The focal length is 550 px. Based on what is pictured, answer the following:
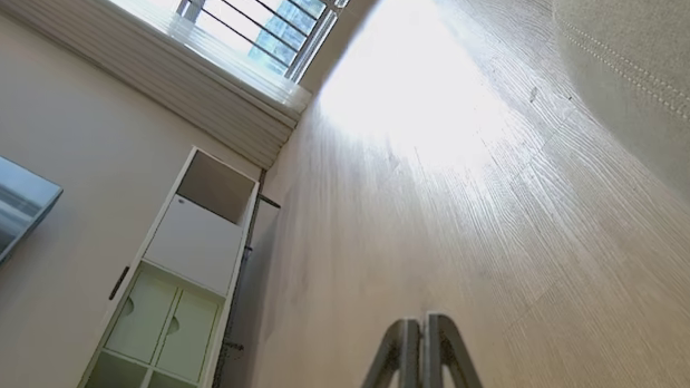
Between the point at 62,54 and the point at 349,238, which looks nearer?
the point at 349,238

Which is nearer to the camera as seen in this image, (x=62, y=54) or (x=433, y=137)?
(x=433, y=137)

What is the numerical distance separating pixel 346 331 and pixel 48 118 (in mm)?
2264

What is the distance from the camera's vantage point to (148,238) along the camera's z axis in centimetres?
207.3

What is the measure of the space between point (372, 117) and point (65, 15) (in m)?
2.254

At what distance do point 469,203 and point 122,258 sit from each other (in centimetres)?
175.8

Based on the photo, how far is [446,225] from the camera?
3.894 ft

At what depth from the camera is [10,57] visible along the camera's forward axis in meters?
3.248

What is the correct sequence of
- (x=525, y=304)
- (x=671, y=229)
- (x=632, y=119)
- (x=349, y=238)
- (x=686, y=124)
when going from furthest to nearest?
1. (x=349, y=238)
2. (x=525, y=304)
3. (x=671, y=229)
4. (x=632, y=119)
5. (x=686, y=124)

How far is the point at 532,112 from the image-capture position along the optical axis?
3.616 feet

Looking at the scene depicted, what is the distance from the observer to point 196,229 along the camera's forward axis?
2.234 m

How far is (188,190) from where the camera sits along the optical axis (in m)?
2.597

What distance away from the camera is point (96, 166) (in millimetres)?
2849

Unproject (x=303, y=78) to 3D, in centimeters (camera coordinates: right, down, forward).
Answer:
(-25.8, -74.9, 379.4)

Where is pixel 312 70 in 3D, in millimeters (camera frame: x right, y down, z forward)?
(-198, -793, 3755)

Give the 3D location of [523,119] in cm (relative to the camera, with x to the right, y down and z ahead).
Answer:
(36.4, -15.1, 111.3)

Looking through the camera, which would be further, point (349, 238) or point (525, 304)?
point (349, 238)

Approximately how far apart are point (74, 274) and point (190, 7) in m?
2.073

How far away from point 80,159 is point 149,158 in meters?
0.395

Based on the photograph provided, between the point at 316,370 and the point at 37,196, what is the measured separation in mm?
1510

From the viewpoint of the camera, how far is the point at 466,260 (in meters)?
1.033

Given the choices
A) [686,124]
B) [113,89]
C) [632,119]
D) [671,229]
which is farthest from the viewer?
[113,89]

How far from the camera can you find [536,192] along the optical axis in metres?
0.942
